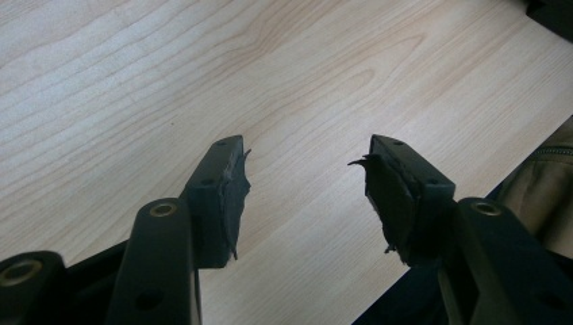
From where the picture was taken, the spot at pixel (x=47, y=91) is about sixteen centimetres away.
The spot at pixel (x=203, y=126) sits eighteen centimetres from the camera.
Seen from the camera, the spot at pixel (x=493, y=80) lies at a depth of twenty-three centimetres.
